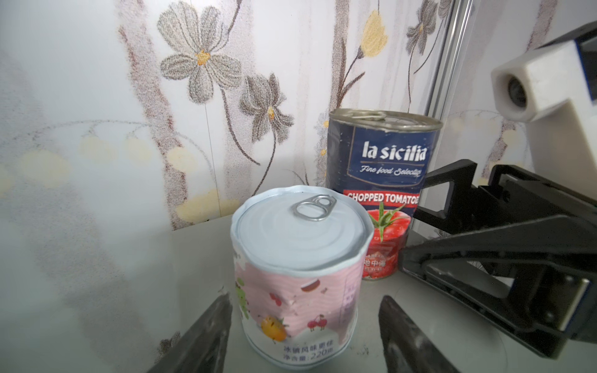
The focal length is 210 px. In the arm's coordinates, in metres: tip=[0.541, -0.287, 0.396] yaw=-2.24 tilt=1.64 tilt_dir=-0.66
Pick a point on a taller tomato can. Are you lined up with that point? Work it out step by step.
Taller tomato can: pixel (380, 144)
Going straight down, the gripper lands at: (303, 304)
Offset right in the image: about 0.042 m
Offset up in the image: about 0.051 m
Image right, in the arm's axes = (cos(yaw), sin(yaw)) = (cos(-2.24), sin(-2.24)) = (-0.620, -0.784)
Image up, in the arm's axes = (-sin(yaw), cos(yaw)) = (0.784, -0.620)
Move = offset right * image right + offset up * image up = 0.042 * (-0.620, -0.784) + 0.051 * (0.784, -0.620) = (0.014, -0.065) m
New position = tip + move = (0.541, -0.287) + (0.014, -0.065) = (0.555, -0.352) m
Length of the move = sqrt(0.014^2 + (-0.065)^2) = 0.066 m
Lined up (within 0.02 m)? 0.066 >= 0.02, so no
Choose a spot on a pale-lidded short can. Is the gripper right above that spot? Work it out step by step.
Pale-lidded short can: pixel (301, 231)
Going straight down, the gripper lands at: (303, 304)
Offset right in the image: about -0.002 m
Offset up in the image: about 0.020 m
Image right, in the arm's axes = (cos(yaw), sin(yaw)) = (cos(-2.24), sin(-2.24)) = (-0.620, -0.784)
Image up, in the arm's axes = (-sin(yaw), cos(yaw)) = (0.784, -0.620)
Move = offset right * image right + offset up * image up = -0.002 * (-0.620, -0.784) + 0.020 * (0.784, -0.620) = (0.017, -0.011) m
New position = tip + move = (0.541, -0.287) + (0.017, -0.011) = (0.558, -0.298) m
Length of the move = sqrt(0.017^2 + (-0.011)^2) = 0.02025 m
Lined up (within 0.02 m)? 0.02025 >= 0.02, so no
